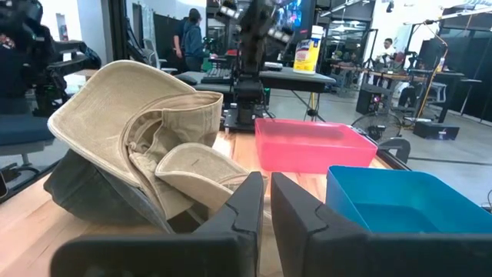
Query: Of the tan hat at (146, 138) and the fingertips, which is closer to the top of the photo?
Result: The tan hat at (146, 138)
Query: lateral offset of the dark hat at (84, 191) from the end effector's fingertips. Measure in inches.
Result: 8.5 inches left
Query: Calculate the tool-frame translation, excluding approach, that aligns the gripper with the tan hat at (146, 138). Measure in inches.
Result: 5.5 inches left / 2.3 inches down
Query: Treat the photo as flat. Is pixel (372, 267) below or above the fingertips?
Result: Below
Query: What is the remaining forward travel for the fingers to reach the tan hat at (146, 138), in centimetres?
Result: 21.3 centimetres
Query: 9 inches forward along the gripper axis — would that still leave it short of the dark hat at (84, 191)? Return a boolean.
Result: False
